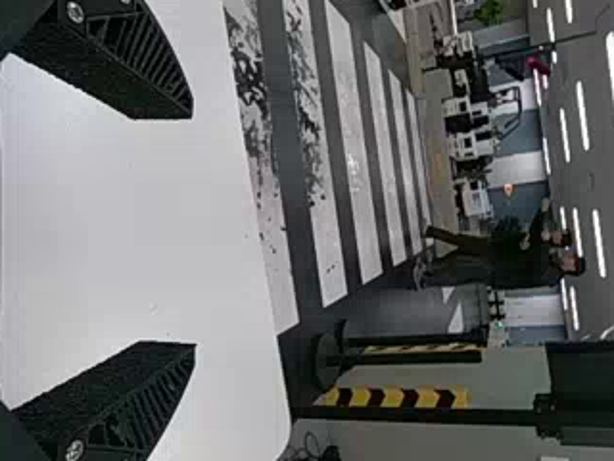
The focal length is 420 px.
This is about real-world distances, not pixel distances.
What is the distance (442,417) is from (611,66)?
5917mm

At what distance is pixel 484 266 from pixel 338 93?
3249 mm

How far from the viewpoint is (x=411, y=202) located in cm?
511.6

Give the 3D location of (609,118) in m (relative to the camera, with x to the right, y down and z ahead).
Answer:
(4.442, -1.657, 5.677)

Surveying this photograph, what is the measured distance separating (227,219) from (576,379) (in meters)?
1.290

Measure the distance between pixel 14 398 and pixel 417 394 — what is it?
2.153m

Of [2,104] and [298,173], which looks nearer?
[2,104]

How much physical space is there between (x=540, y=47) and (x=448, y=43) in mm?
2823

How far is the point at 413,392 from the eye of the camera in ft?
7.171

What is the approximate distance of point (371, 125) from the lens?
3927mm

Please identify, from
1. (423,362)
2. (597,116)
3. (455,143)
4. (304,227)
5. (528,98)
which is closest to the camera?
(423,362)

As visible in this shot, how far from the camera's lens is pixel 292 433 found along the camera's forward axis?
205.7 cm

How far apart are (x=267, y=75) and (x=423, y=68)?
16.030ft

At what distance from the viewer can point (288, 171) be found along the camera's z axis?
2365mm

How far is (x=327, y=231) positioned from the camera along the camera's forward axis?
271.9cm

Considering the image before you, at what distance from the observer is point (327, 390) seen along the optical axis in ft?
7.823

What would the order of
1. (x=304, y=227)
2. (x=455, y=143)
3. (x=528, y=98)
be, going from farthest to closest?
(x=528, y=98) > (x=455, y=143) > (x=304, y=227)

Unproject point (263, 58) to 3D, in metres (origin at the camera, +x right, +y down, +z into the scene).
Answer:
(-0.226, -0.919, 2.250)

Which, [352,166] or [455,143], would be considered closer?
[352,166]

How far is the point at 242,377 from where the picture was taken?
553mm

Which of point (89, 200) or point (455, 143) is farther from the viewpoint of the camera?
point (455, 143)

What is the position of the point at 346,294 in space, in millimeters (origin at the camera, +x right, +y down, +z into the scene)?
(277, 446, 2881)

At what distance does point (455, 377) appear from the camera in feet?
7.696
